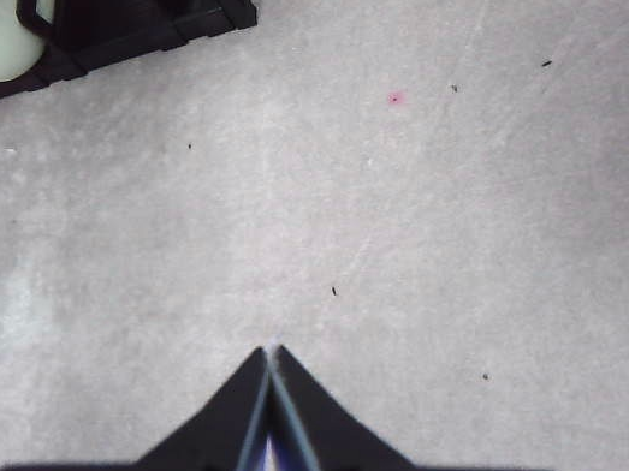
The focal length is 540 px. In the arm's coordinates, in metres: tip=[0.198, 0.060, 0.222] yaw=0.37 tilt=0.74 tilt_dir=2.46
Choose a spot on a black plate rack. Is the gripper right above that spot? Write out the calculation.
Black plate rack: pixel (117, 16)
Where the gripper would land: (414, 382)
Gap right in the image ≈ -0.227 m
Gap up in the image ≈ 0.302 m
Image right, in the arm's axes = (cos(yaw), sin(yaw)) = (cos(0.37), sin(0.37)) = (0.932, 0.362)
Image up, in the arm's axes = (-sin(yaw), cos(yaw)) = (-0.362, 0.932)
Move = gap right × image right + gap up × image up = -0.227 × (0.932, 0.362) + 0.302 × (-0.362, 0.932) = (-0.321, 0.199) m
Target = tip + move = (0.198, 0.060) + (-0.321, 0.199) = (-0.123, 0.259) m
Length of the move = √((-0.321)² + 0.199²) = 0.378 m
Lined up (within 0.02 m)? 0.378 ≥ 0.02, so no
